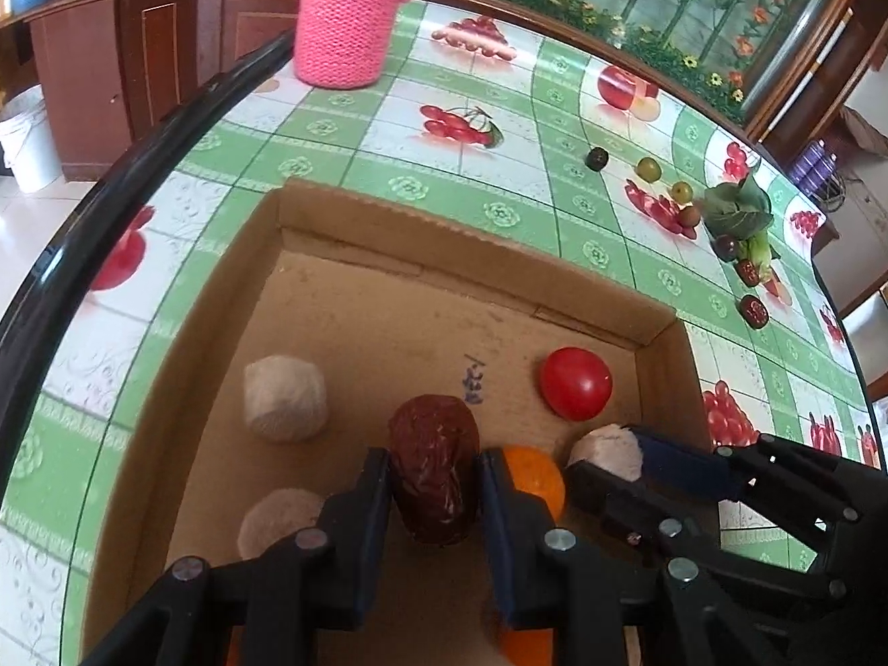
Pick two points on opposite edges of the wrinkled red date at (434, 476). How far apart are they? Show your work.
Actual span ≈ 4.4 cm
Edge pixels: (434, 394), (434, 545)
Span in pixels = 545 - 394 = 151 px
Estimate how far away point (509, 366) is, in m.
0.179
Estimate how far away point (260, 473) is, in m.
0.129
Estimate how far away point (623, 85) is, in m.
0.369
